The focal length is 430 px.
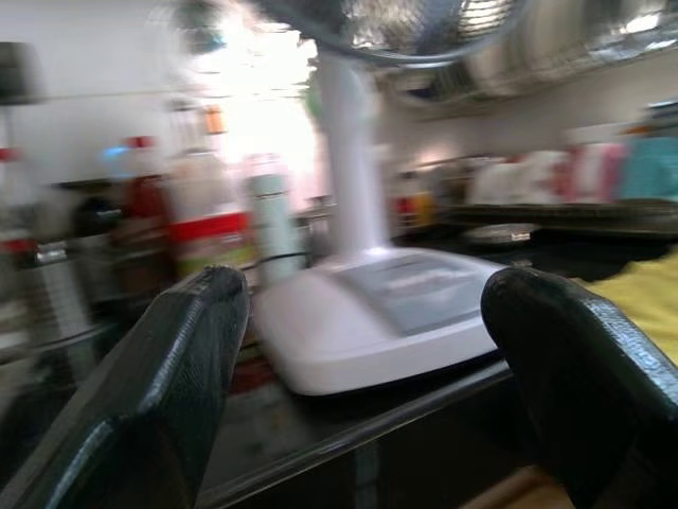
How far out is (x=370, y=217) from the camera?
429 millimetres

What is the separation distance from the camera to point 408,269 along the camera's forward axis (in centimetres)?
39.2

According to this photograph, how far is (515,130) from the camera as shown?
0.94m

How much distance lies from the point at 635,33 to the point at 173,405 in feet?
2.84

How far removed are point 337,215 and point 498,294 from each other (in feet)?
1.13

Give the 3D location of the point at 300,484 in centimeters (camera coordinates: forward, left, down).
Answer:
(22.2, 2.3, 12.2)

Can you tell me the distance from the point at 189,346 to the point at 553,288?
0.06m

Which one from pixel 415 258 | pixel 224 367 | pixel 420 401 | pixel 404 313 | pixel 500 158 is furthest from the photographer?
pixel 500 158

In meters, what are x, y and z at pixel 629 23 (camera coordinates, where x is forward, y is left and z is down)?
(0.656, -0.446, -0.358)

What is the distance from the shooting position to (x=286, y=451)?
23.6 cm

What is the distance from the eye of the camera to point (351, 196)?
425mm

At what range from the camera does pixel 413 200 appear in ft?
2.85

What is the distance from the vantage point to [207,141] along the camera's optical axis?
62.4cm

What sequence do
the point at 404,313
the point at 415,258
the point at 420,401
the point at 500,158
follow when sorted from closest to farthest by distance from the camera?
1. the point at 420,401
2. the point at 404,313
3. the point at 415,258
4. the point at 500,158

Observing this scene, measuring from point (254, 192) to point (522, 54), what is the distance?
0.59 m

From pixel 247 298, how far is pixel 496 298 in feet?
0.19

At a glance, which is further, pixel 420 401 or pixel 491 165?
pixel 491 165

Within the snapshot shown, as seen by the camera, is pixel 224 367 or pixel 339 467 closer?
pixel 224 367

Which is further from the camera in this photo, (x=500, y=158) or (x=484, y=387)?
(x=500, y=158)

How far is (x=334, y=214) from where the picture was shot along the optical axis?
440mm

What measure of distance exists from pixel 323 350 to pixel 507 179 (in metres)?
0.60

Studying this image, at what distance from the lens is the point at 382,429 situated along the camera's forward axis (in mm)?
250

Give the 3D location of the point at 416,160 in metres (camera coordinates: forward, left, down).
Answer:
(0.923, -0.160, -0.202)
